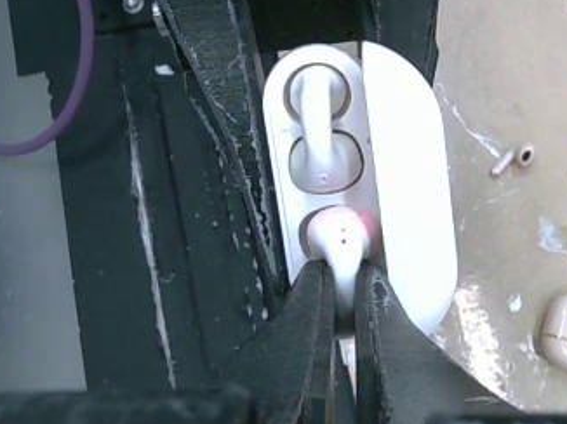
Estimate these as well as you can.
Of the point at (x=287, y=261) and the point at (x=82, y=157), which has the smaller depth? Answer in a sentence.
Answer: Of the point at (x=82, y=157) and the point at (x=287, y=261), the one nearer the lens is the point at (x=287, y=261).
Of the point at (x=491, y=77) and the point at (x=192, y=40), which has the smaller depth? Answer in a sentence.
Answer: Of the point at (x=192, y=40) and the point at (x=491, y=77), the one nearer the lens is the point at (x=192, y=40).
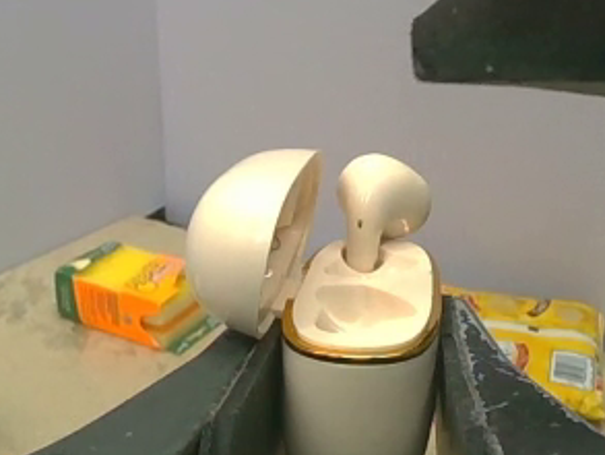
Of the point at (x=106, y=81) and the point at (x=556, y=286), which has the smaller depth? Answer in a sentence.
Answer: Of the point at (x=556, y=286) and the point at (x=106, y=81), the one nearer the lens is the point at (x=556, y=286).
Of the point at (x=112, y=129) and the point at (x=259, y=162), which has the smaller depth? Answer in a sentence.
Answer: Of the point at (x=259, y=162) and the point at (x=112, y=129), the one nearer the lens is the point at (x=259, y=162).
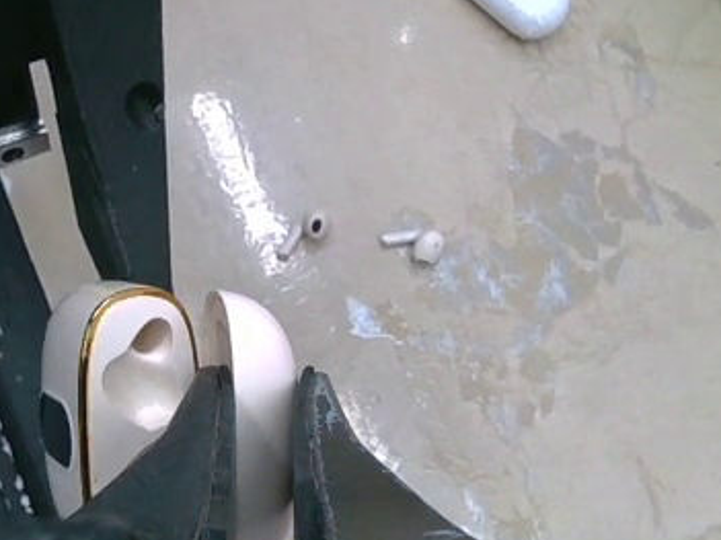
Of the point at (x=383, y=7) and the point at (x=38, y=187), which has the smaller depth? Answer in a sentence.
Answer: Of the point at (x=38, y=187) and the point at (x=383, y=7), the one nearer the lens is the point at (x=38, y=187).
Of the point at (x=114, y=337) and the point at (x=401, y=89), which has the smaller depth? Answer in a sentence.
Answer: Of the point at (x=401, y=89) and the point at (x=114, y=337), the one nearer the lens is the point at (x=114, y=337).
